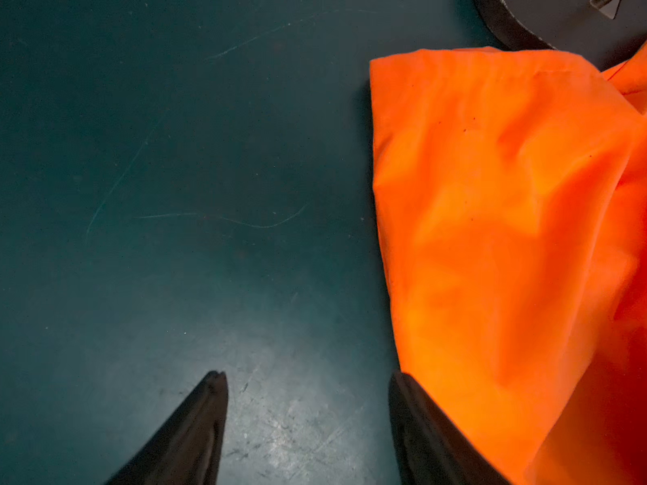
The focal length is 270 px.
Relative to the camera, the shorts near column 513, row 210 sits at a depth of 0.188 meters.
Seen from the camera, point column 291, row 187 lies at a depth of 0.185 meters.
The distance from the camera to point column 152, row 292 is 0.167 meters.
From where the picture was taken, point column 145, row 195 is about 0.167 meters away.
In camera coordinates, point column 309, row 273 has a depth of 0.187 meters.
